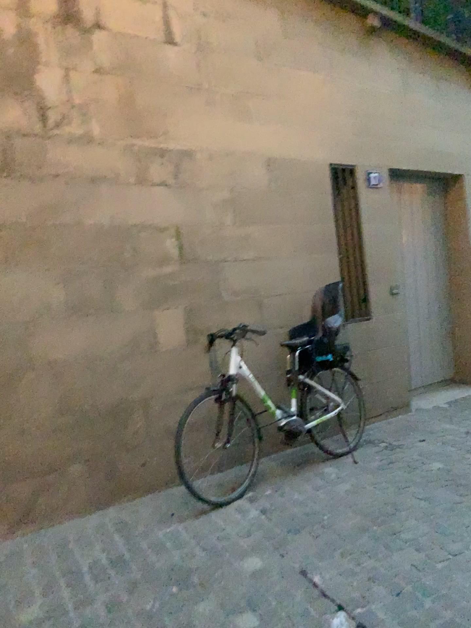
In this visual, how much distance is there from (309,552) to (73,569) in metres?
1.17

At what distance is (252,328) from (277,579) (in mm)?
1920

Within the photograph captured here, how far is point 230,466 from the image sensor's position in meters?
3.83

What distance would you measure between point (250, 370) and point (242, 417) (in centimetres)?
35

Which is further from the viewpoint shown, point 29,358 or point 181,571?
point 29,358

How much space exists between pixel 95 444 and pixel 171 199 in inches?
68.4

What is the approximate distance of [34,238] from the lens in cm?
309

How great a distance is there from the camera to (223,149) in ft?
13.1

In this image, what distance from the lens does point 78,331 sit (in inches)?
127

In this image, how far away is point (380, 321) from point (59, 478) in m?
3.18

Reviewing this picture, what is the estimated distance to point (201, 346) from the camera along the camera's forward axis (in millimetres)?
3752

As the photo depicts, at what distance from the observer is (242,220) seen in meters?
4.04

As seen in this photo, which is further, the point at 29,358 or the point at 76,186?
the point at 76,186

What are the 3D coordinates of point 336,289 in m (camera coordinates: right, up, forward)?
(0.87, 0.15, 4.46)

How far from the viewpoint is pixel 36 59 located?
124 inches

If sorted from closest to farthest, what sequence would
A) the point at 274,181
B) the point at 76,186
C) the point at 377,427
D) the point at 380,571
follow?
the point at 380,571 → the point at 76,186 → the point at 274,181 → the point at 377,427

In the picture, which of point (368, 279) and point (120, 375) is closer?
point (120, 375)

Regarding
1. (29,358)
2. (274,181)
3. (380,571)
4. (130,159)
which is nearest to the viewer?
(380,571)

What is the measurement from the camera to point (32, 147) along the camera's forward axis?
311 cm

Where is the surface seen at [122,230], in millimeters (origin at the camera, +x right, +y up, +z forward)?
(-742, 508, 3438)

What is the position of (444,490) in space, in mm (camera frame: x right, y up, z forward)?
(1284, -1124, 3172)

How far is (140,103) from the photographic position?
3.57 metres

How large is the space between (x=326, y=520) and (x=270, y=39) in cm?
375
